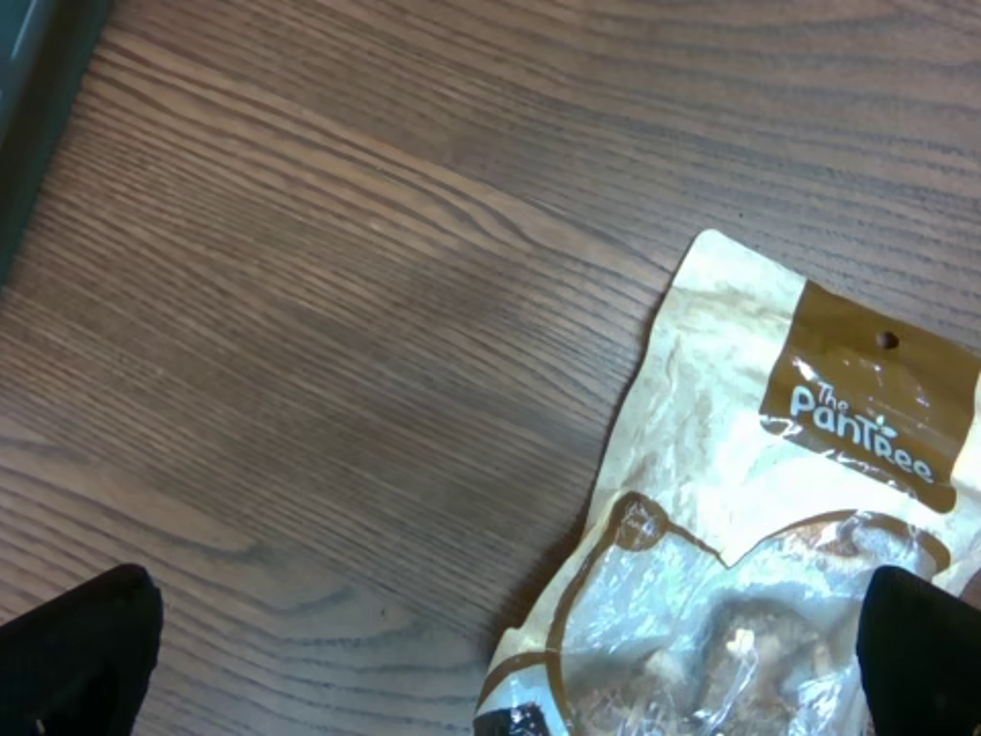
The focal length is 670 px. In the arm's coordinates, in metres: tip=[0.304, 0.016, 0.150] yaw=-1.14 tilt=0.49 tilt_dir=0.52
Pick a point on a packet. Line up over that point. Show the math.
Packet: pixel (832, 450)
Where the gripper would land: (515, 473)
Gap right in the picture ≈ 0.105 m
Gap up in the picture ≈ 0.013 m
Picture right, in the arm's axes = (cos(yaw), sin(yaw)) = (cos(-1.14), sin(-1.14)) = (0.418, -0.909)
Picture up, in the arm's axes = (-sin(yaw), cos(yaw)) = (0.909, 0.418)
Move = gap right * picture right + gap up * picture up = 0.105 * (0.418, -0.909) + 0.013 * (0.909, 0.418) = (0.056, -0.090) m
New position = tip + move = (0.304, 0.016) + (0.056, -0.090) = (0.360, -0.074) m
Distance to move = sqrt(0.056^2 + (-0.090)^2) = 0.106 m
Lined up to begin with (within 0.02 m)? 0.106 >= 0.02, so no
